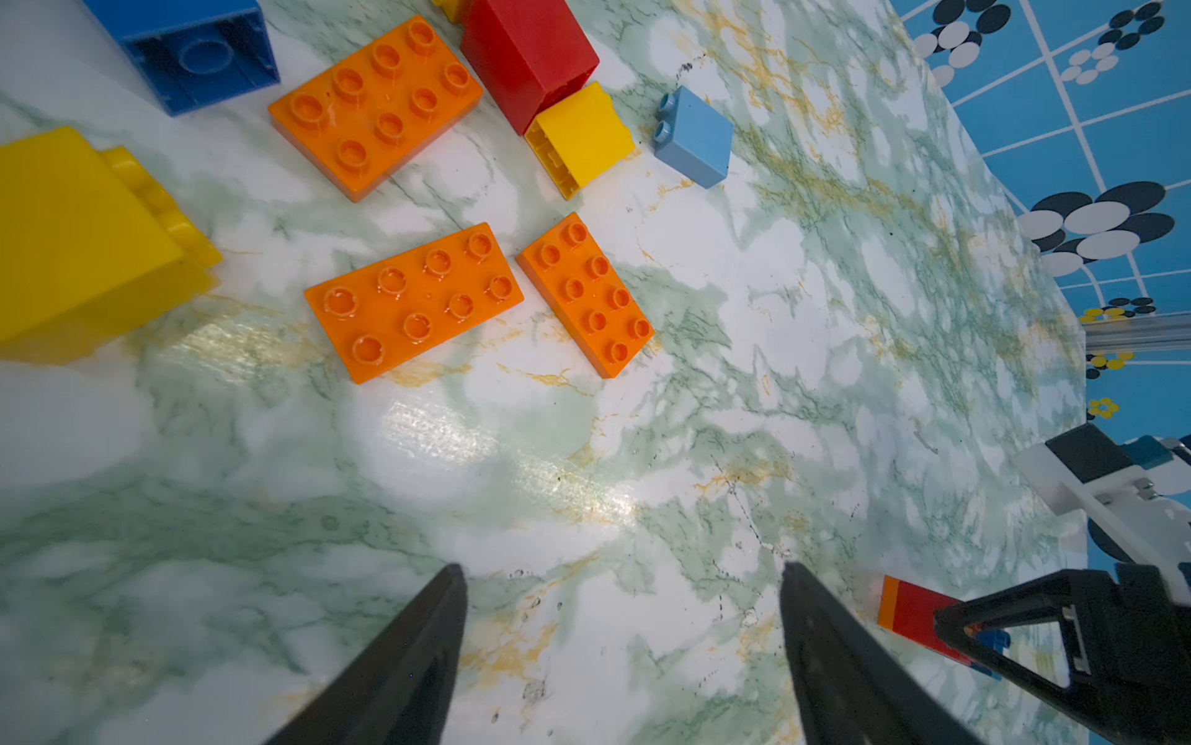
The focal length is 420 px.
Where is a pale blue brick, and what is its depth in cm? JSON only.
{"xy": [693, 134], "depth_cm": 21.6}
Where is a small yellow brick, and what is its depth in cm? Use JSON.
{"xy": [580, 138], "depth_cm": 18.0}
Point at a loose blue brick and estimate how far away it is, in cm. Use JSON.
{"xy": [194, 51], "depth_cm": 11.6}
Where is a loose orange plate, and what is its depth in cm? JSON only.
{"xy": [414, 300], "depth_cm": 14.7}
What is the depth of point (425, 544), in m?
0.149
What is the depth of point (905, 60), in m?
0.402
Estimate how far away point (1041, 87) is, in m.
0.448
